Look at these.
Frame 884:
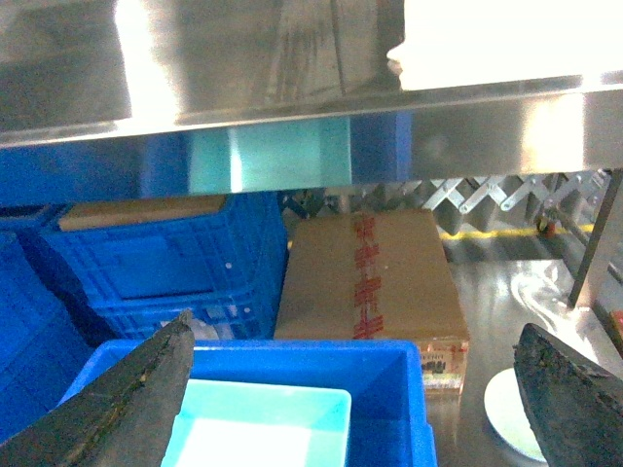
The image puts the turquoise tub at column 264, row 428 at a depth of 61.7 cm.
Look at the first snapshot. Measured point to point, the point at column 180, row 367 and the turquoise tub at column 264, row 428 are 59.3 cm apart.
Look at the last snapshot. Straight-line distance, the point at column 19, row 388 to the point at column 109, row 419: 77.4 cm.
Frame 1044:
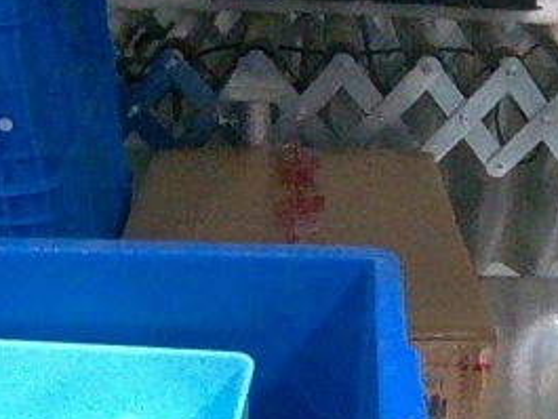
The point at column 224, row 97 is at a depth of 116.7 cm.
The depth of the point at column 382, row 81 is 119.3 cm.
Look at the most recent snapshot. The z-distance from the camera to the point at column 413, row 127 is 120.9 cm.
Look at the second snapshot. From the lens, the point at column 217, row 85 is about 118.5 cm away.
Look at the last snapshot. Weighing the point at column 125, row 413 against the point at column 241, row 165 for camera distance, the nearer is the point at column 125, row 413.
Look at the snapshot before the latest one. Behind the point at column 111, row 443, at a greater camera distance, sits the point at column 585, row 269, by 82.6 cm.
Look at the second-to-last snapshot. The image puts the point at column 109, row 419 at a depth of 6.6 cm.
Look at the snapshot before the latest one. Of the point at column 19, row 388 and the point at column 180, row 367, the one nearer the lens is the point at column 180, row 367.
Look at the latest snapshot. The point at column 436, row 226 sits 96.5 cm from the camera.
